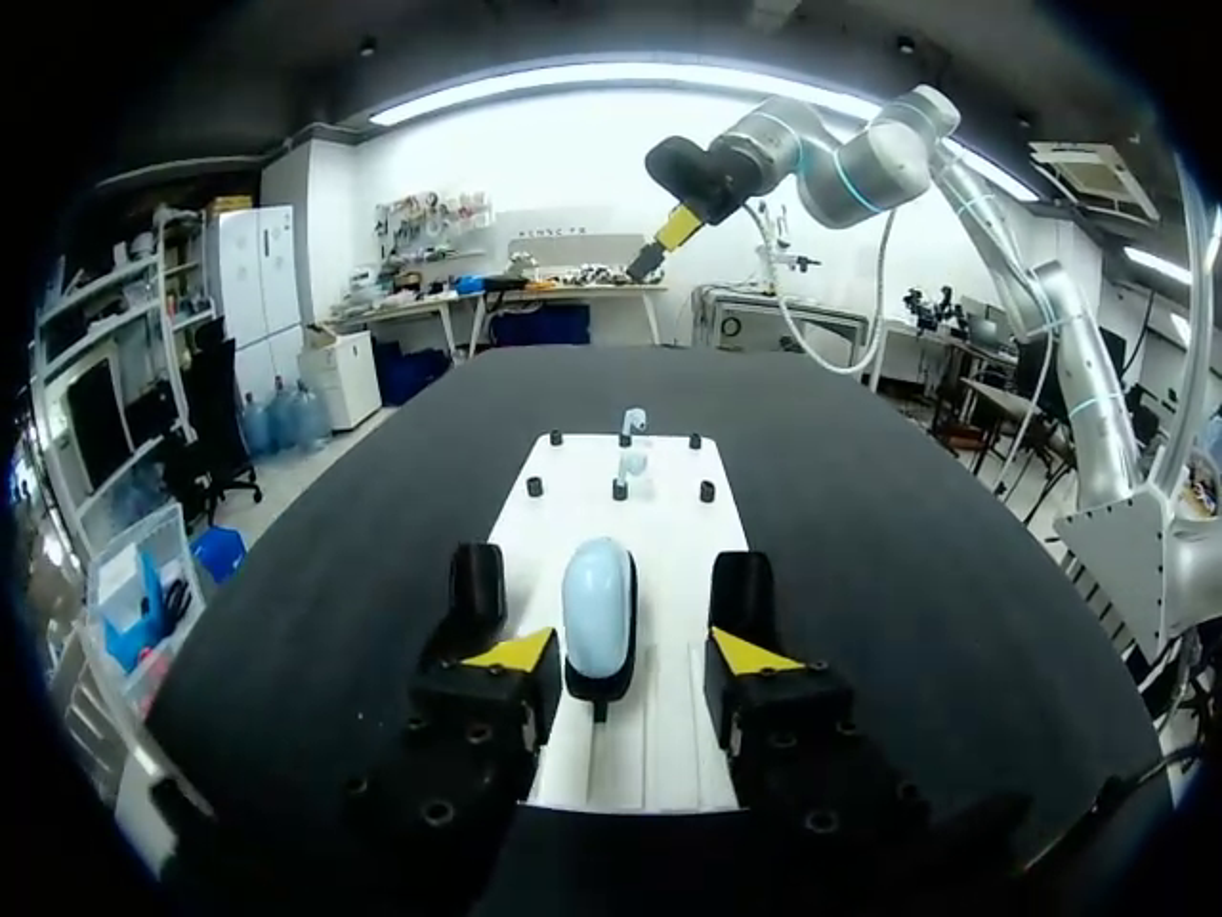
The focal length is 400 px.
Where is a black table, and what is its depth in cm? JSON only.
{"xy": [344, 574], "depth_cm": 20.9}
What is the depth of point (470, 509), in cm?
27.8
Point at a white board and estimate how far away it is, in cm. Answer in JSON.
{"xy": [659, 717], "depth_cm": 14.4}
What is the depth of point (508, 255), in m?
2.630
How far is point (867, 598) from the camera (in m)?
0.204
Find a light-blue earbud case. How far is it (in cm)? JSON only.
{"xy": [596, 602], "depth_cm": 13.4}
